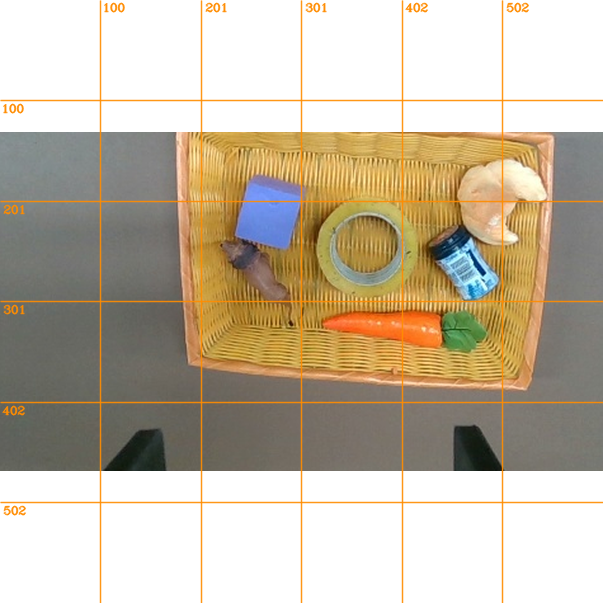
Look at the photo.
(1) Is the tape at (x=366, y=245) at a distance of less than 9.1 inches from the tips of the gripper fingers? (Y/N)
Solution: N
